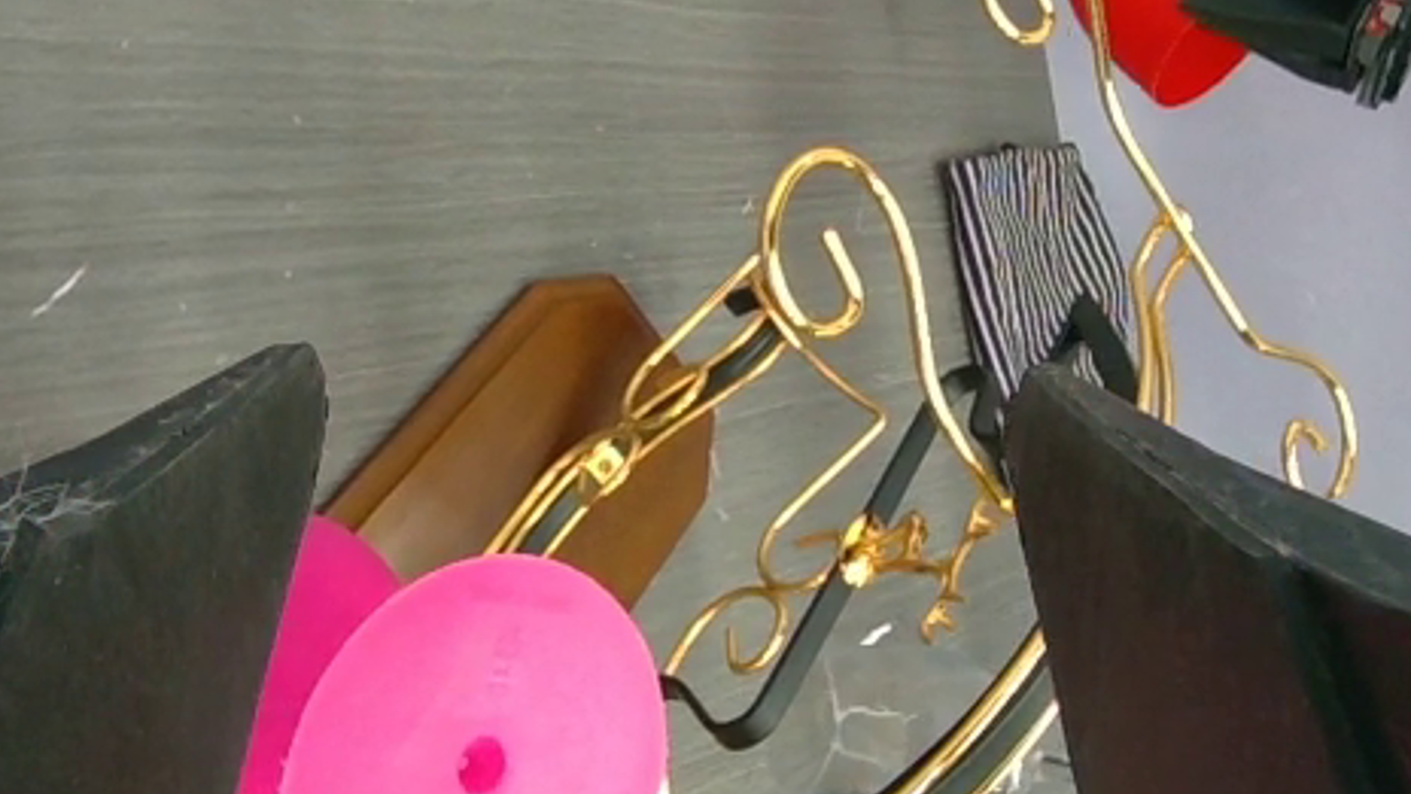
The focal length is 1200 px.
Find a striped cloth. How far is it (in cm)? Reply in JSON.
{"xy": [1026, 217], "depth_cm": 78.6}
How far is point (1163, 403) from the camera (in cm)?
34.3
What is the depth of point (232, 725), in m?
0.121
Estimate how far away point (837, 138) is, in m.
0.699
